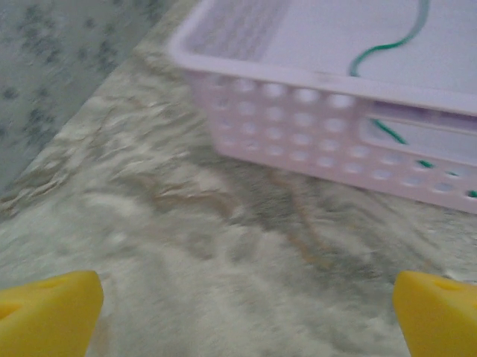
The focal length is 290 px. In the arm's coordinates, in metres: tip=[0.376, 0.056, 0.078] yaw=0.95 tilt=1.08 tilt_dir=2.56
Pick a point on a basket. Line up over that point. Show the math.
Basket: pixel (252, 77)
Where the gripper would land: (254, 323)
Gap right in the image ≈ 0.005 m
Gap up in the image ≈ 0.076 m
Image right, in the arm's axes = (cos(yaw), sin(yaw)) = (cos(0.95), sin(0.95)) = (0.582, 0.813)
Image up, in the arm's axes = (-sin(yaw), cos(yaw)) = (-0.813, 0.582)
Move = gap right × image right + gap up × image up = 0.005 × (0.582, 0.813) + 0.076 × (-0.813, 0.582) = (-0.059, 0.048) m
New position = tip + move = (0.376, 0.056) + (-0.059, 0.048) = (0.317, 0.104) m
Length of the move = √((-0.059)² + 0.048²) = 0.076 m
Lined up already (within 0.02 m)? 0.076 ≥ 0.02, so no
